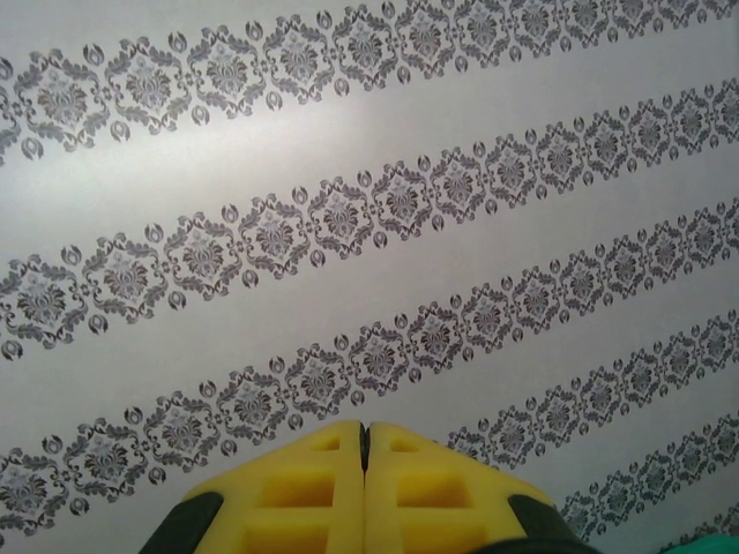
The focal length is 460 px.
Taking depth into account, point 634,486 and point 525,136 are 0.433 metres apart.
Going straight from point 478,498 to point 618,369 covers 0.531 metres.
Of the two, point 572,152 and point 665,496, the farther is point 665,496.
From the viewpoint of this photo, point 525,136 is 0.444 metres away.
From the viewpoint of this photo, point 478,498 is 0.064 metres away.
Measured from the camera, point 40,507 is 0.347 metres away.
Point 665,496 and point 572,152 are 0.441 metres apart.
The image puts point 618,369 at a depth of 0.512 metres.
